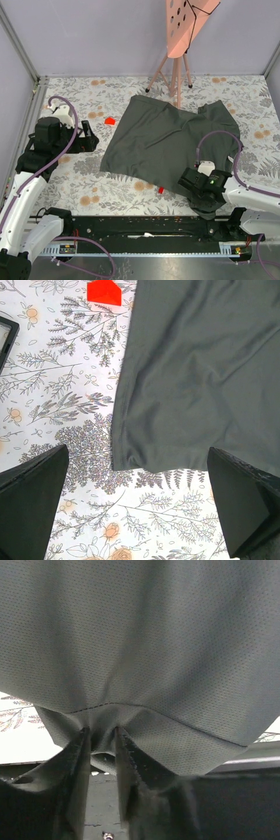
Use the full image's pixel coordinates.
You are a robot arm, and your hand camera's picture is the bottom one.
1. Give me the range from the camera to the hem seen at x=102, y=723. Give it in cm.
Roughly 14.0 centimeters from the viewpoint.
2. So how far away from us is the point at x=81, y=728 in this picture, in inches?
That's 5.6 inches.
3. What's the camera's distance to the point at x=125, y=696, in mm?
It's 137 millimeters away.
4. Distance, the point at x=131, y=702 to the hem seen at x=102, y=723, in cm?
approx 2.0 centimeters
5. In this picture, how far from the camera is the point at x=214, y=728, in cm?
The point at x=214, y=728 sits about 14.0 centimeters away.
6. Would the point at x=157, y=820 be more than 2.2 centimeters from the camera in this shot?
yes
